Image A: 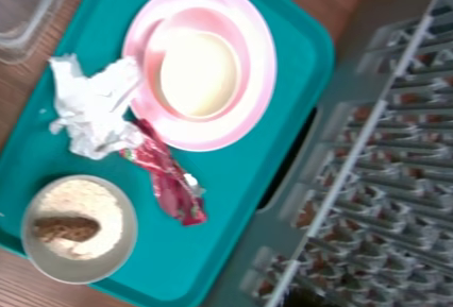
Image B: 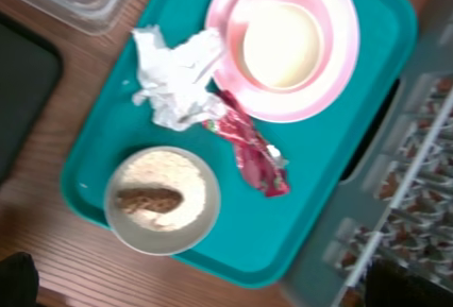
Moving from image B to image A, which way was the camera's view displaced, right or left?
Right.
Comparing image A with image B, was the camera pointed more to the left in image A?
No.
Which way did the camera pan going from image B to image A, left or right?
Right.
